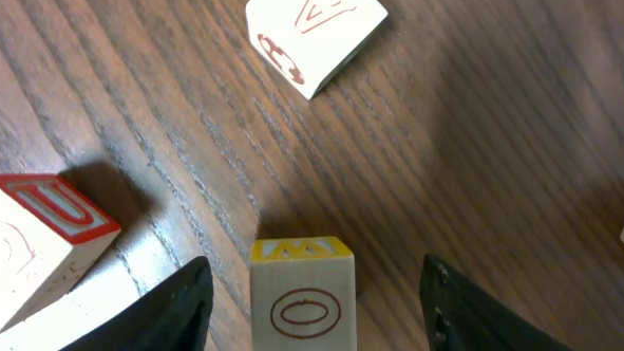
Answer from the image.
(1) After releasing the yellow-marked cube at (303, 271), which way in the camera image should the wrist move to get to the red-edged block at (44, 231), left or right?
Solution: left
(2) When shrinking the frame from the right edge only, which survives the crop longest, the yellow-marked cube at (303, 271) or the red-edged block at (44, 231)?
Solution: the red-edged block
